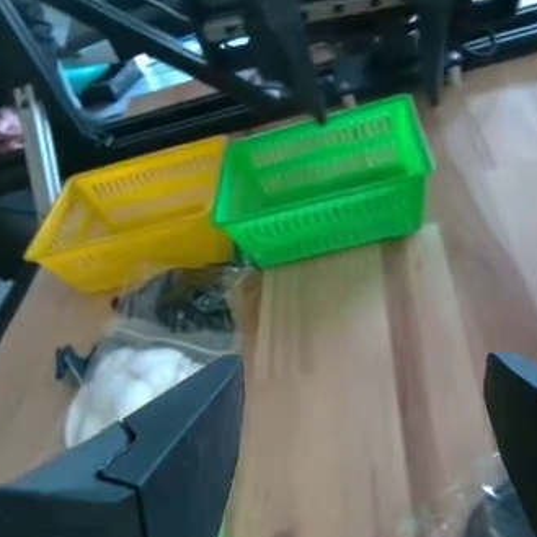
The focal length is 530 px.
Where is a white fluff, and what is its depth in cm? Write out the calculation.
Pixel: (134, 372)
Opposite edges: (67, 414), (175, 349)
Apparent span = √((175 − 67)² + (414 − 349)²) = 126 px
True span ≈ 7.5 cm
Distance from the camera = focal length × true span / apparent span = 530 × 7.5 / 126 = 31.5 cm
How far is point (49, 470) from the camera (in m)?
0.060
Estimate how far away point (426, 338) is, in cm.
31.2
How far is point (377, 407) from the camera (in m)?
0.289
